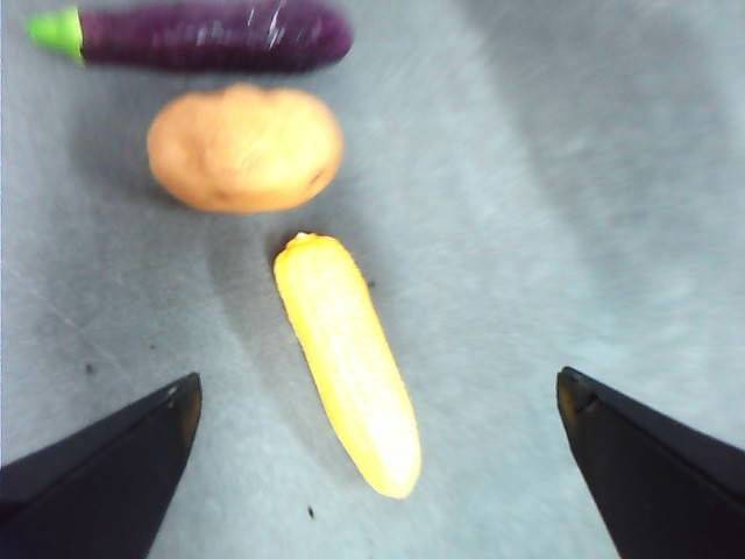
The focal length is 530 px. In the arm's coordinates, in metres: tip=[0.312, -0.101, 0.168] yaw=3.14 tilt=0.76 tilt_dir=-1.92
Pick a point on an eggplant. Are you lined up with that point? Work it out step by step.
Eggplant: at (247, 35)
Spot straight below the gripper: (291, 431)
Gap right in the image ≈ -0.040 m
Gap up in the image ≈ 0.205 m
Image right, in the arm's axes = (cos(yaw), sin(yaw)) = (cos(3.14), sin(3.14)) = (-1.000, 0.002)
Image up, in the arm's axes = (-sin(yaw), cos(yaw)) = (-0.002, -1.000)
Move = gap right × image right + gap up × image up = -0.040 × (-1.000, 0.002) + 0.205 × (-0.002, -1.000) = (0.040, -0.205) m
New position = tip + move = (0.312, -0.101) + (0.040, -0.205) = (0.352, -0.306) m
Length of the move = √(0.040² + (-0.205)²) = 0.209 m
Lined up (within 0.02 m)? 0.209 ≥ 0.02, so no
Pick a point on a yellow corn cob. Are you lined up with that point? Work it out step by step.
Yellow corn cob: at (324, 294)
Spot straight below the gripper: (291, 431)
Gap right in the image ≈ 0.006 m
Gap up in the image ≈ 0.060 m
Image right, in the arm's axes = (cos(yaw), sin(yaw)) = (cos(3.14), sin(3.14)) = (-1.000, 0.002)
Image up, in the arm's axes = (-sin(yaw), cos(yaw)) = (-0.002, -1.000)
Move = gap right × image right + gap up × image up = 0.006 × (-1.000, 0.002) + 0.060 × (-0.002, -1.000) = (-0.006, -0.060) m
New position = tip + move = (0.312, -0.101) + (-0.006, -0.060) = (0.306, -0.161) m
Length of the move = √((-0.006)² + (-0.060)²) = 0.060 m
Lined up (within 0.02 m)? 0.060 ≥ 0.02, so no
